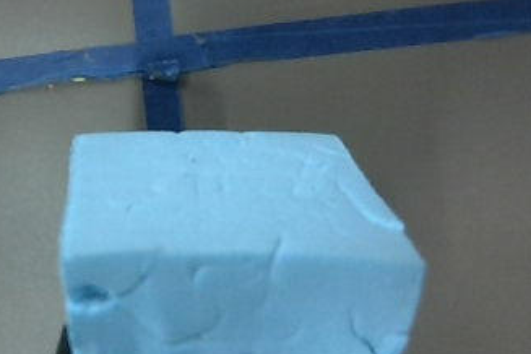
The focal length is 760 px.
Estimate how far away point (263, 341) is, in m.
0.123
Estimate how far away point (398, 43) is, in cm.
19.6
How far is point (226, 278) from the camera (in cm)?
12.0
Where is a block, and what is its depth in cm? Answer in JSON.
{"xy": [242, 276], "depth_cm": 12.0}
